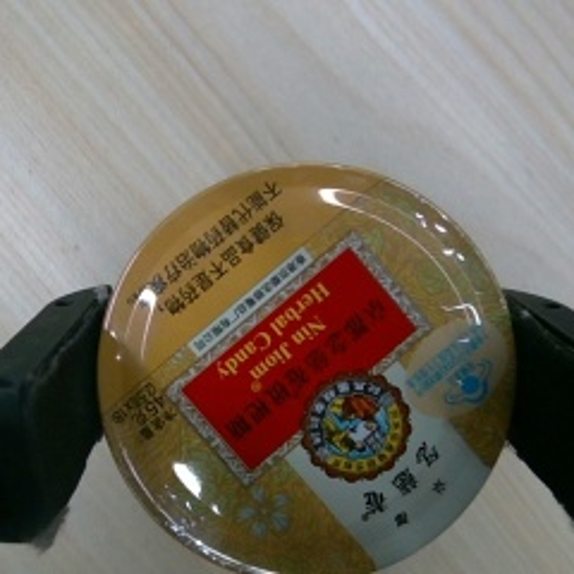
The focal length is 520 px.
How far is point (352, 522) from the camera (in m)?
0.077
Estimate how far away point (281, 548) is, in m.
0.076
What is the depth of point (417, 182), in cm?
15.3
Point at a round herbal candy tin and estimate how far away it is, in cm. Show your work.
Position in the image: (307, 357)
Endpoints: (99, 368), (510, 368)
Size in pixels = 510 - 99 = 411 px
Physical size ≈ 6.2 cm
Depth = focal length * physical size / size in pixels = 520 * 6.2 / 411 = 7.8 cm
